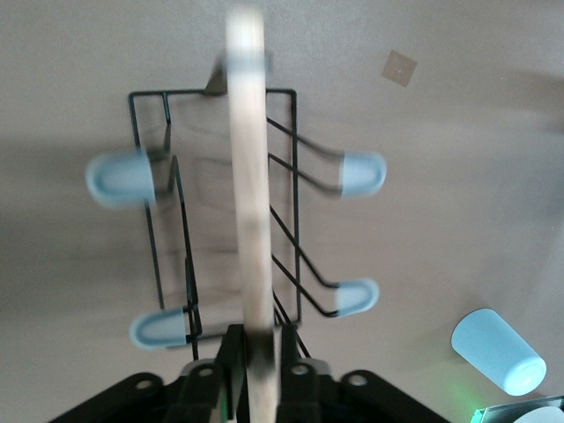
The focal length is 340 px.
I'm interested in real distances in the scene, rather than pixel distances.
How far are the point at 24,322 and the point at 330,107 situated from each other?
1.106ft

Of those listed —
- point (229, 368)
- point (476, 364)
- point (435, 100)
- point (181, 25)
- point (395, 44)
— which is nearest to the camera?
point (229, 368)

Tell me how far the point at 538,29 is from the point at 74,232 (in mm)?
466

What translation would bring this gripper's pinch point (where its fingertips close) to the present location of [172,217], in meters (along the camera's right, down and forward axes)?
(-0.090, -0.061, 0.140)

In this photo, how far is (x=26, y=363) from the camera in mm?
321

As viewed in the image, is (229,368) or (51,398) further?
(51,398)

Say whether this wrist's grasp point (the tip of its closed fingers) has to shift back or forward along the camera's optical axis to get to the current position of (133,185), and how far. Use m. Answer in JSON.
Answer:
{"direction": "back", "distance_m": 0.020}

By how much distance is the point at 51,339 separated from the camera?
1.045 ft

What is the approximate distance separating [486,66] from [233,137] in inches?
12.32

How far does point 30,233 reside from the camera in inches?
11.08

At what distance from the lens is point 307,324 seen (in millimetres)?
385

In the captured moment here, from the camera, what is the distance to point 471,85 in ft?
1.079

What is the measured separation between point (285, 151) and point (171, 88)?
0.108 metres

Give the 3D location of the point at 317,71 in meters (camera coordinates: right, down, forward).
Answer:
(0.028, -0.123, 0.290)

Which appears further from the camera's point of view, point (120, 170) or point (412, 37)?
point (412, 37)

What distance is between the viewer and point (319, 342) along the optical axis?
1.309 feet

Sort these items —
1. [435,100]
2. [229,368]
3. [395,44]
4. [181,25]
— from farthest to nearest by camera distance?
[435,100] > [395,44] > [181,25] > [229,368]

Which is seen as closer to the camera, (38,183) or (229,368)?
(229,368)

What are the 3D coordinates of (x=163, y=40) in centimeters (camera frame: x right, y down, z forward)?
(-9.1, -13.2, 25.6)

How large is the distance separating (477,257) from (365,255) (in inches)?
6.02

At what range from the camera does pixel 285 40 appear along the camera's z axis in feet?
0.905

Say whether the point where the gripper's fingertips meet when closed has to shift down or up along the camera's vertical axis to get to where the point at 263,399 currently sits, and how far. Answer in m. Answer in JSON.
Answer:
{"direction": "down", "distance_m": 0.023}

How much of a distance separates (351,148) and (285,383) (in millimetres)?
250

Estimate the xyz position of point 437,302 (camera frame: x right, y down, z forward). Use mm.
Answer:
(190, 109, 423)

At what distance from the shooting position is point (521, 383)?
385mm

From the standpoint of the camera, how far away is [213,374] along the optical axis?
0.117 m

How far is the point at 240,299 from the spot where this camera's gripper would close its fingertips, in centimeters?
19.2
